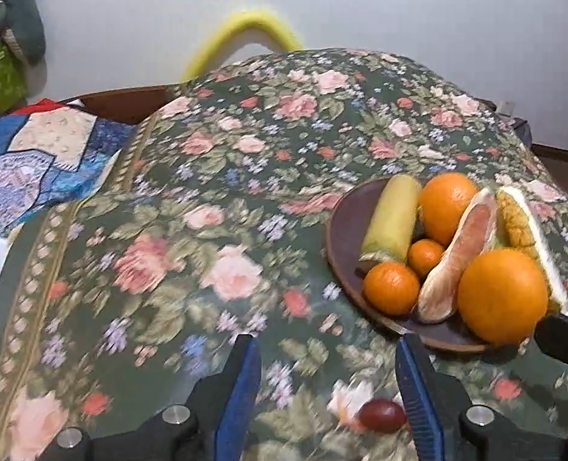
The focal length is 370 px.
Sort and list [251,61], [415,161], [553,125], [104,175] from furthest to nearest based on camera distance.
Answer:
[553,125]
[251,61]
[104,175]
[415,161]

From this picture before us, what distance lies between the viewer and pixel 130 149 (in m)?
0.539

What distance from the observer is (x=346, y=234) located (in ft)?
0.970

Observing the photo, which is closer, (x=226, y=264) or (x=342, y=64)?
(x=226, y=264)

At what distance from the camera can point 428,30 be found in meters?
1.320

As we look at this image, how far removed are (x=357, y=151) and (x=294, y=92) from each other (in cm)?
15.9

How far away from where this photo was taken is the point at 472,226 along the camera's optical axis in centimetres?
23.9

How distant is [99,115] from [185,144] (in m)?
0.514

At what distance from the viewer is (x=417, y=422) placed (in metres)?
0.080

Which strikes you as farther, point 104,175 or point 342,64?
point 342,64

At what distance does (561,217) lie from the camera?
351mm

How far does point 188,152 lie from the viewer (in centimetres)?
47.1

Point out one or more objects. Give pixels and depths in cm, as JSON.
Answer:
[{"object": "dark red grape-like fruit", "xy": [381, 416], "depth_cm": 18.2}, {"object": "brown plate", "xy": [344, 228], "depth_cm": 30.0}, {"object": "floral cloth", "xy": [220, 246], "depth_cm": 27.9}, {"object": "banana", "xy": [393, 218], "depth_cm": 28.0}, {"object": "patchwork quilt", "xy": [25, 161], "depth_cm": 66.8}]

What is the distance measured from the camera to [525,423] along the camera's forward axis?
6.99 inches

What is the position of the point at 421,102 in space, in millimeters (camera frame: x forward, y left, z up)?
(594, -234, 227)

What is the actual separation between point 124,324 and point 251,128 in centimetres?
36.7

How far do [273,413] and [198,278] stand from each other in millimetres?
106

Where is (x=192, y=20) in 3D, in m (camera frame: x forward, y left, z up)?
(1.245, 0.372, 0.801)
